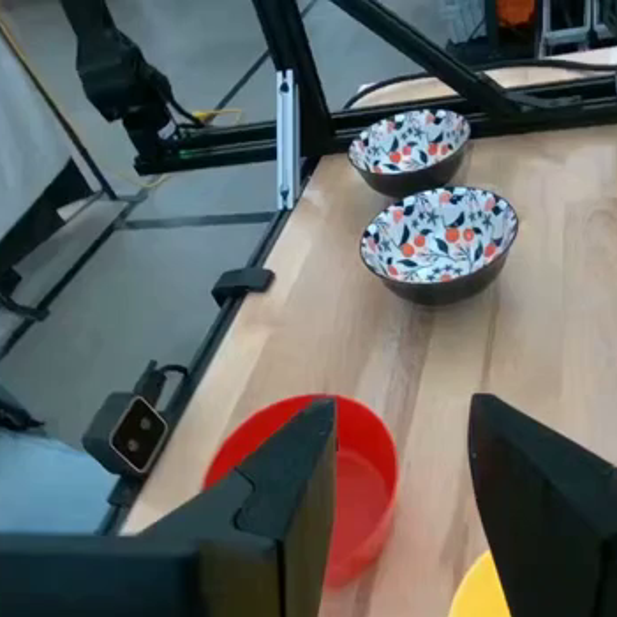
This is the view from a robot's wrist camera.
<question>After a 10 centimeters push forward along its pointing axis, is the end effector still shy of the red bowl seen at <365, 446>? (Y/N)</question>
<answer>Y.</answer>
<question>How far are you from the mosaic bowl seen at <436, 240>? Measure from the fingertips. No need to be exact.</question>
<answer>41 centimeters, roughly.</answer>
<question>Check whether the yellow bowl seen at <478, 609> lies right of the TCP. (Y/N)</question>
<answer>Y.</answer>
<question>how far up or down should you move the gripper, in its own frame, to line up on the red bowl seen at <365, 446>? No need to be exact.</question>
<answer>The TCP, moving up or down in the gripper's own frame to center on the red bowl seen at <365, 446>, needs to go 15 centimeters down.</answer>
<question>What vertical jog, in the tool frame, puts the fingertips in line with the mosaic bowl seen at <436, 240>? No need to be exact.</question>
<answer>Go 5 centimeters down.</answer>
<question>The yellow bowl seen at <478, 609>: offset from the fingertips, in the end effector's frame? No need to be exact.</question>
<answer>Move 5 centimeters right, 16 centimeters down and 11 centimeters forward.</answer>
